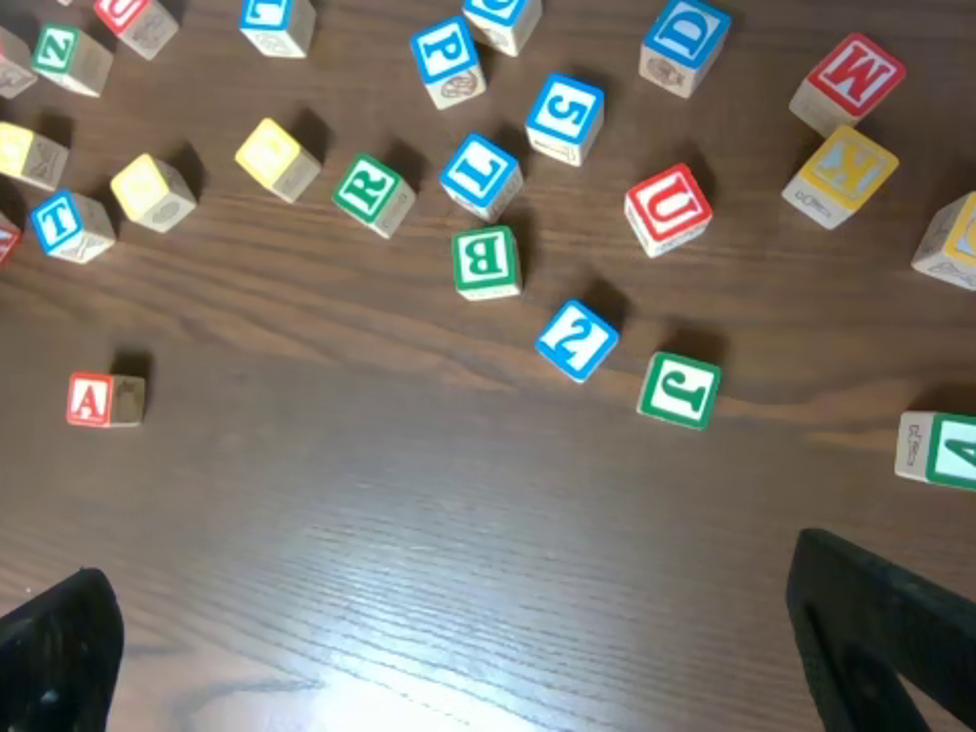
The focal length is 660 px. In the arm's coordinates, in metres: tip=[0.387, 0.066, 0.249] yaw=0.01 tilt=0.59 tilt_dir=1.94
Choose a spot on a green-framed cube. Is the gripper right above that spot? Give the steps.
Green-framed cube: at (684, 379)
Where the gripper would land: (547, 488)
Error right in the image ≈ 0.065 m
Error up in the image ≈ 0.052 m
Image right, in the arm's axes = (cos(yaw), sin(yaw)) = (cos(0.01), sin(0.01)) = (1.000, 0.010)
Image up, in the arm's axes = (-sin(yaw), cos(yaw)) = (-0.010, 1.000)
Move = error right × image right + error up × image up = 0.065 × (1.000, 0.010) + 0.052 × (-0.010, 1.000) = (0.064, 0.053) m
New position = tip + move = (0.387, 0.066) + (0.064, 0.053) = (0.451, 0.119) m
Length of the move = √(0.064² + 0.053²) = 0.083 m
Lined up (within 0.02 m)? 0.083 ≥ 0.02, so no
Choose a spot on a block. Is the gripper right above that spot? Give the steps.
Block: at (850, 82)
Where the gripper would land: (547, 488)
Error right in the image ≈ 0.140 m
Error up in the image ≈ 0.184 m
Image right, in the arm's axes = (cos(yaw), sin(yaw)) = (cos(0.01), sin(0.01)) = (1.000, 0.010)
Image up, in the arm's axes = (-sin(yaw), cos(yaw)) = (-0.010, 1.000)
Move = error right × image right + error up × image up = 0.140 × (1.000, 0.010) + 0.184 × (-0.010, 1.000) = (0.138, 0.185) m
New position = tip + move = (0.387, 0.066) + (0.138, 0.185) = (0.525, 0.251) m
Length of the move = √(0.138² + 0.185²) = 0.231 m
Lined up (within 0.02 m)? 0.231 ≥ 0.02, so no
